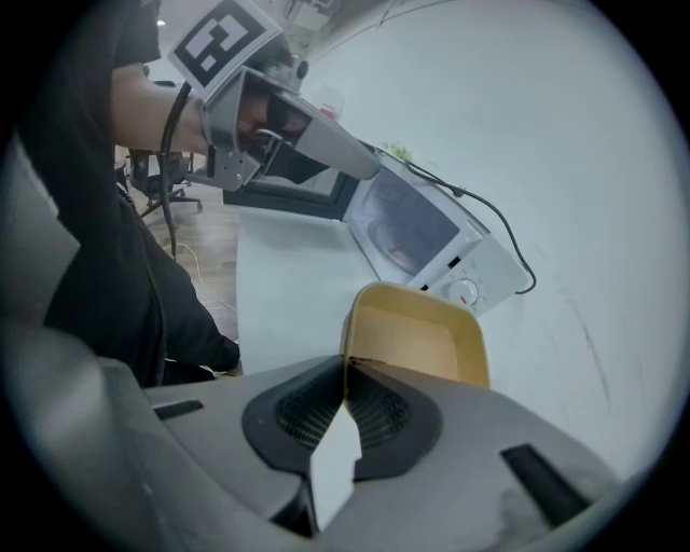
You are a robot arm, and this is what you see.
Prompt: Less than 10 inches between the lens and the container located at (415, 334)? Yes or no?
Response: Yes

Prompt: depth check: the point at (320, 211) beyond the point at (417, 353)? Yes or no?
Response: Yes

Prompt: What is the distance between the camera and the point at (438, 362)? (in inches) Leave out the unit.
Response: 6.2

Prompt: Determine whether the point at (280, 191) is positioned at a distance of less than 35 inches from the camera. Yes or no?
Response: Yes

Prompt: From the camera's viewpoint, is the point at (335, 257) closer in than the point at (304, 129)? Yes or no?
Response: No

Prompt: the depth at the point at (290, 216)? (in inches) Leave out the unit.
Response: 16.9

